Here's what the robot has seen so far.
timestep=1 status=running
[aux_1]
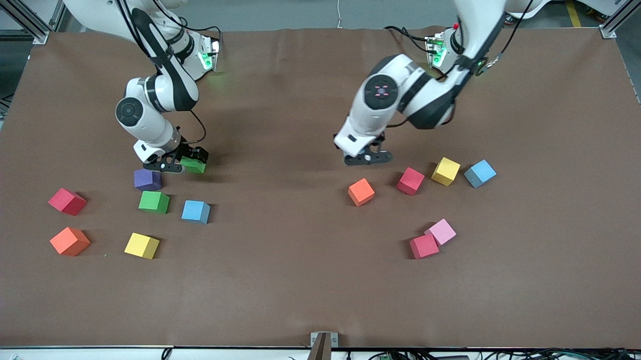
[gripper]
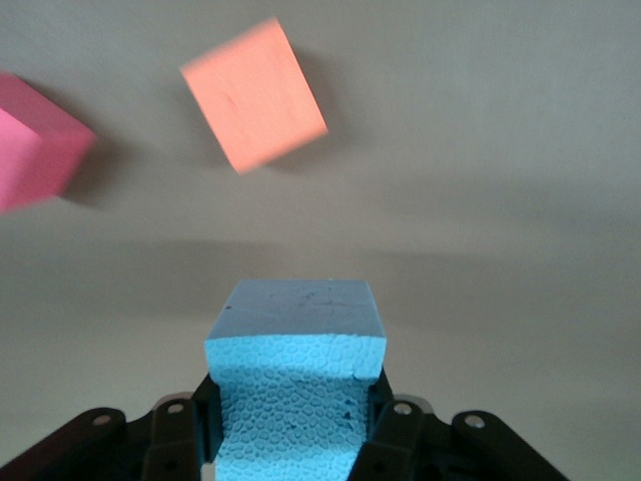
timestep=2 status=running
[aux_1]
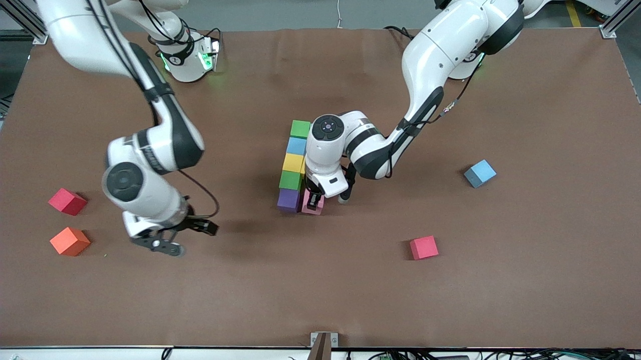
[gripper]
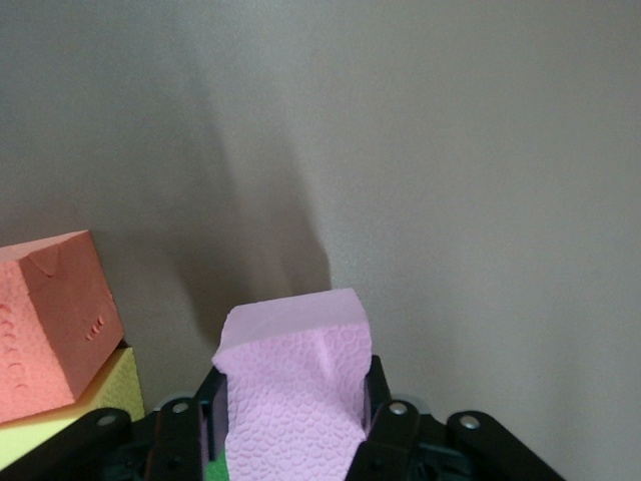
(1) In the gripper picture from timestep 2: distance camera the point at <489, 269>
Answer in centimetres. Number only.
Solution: 23.9
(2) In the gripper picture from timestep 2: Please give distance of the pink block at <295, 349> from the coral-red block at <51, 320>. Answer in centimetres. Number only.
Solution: 9.4
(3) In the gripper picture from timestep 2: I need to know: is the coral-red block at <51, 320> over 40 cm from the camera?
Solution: No
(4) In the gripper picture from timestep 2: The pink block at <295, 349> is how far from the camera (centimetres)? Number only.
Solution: 14.0
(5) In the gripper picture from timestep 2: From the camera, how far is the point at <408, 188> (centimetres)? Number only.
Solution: 21.9
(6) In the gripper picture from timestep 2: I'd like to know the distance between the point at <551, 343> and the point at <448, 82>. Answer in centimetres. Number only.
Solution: 18.4
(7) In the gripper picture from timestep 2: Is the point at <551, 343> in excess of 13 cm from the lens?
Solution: Yes
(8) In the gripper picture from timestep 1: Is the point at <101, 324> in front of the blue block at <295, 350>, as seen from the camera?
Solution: No
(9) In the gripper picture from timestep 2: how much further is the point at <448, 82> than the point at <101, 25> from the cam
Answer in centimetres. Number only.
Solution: 3.5
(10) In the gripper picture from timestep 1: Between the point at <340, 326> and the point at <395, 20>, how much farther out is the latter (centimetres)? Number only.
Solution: 12.3
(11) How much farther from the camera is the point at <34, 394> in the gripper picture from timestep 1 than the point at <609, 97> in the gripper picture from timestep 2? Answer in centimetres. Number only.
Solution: 10.8
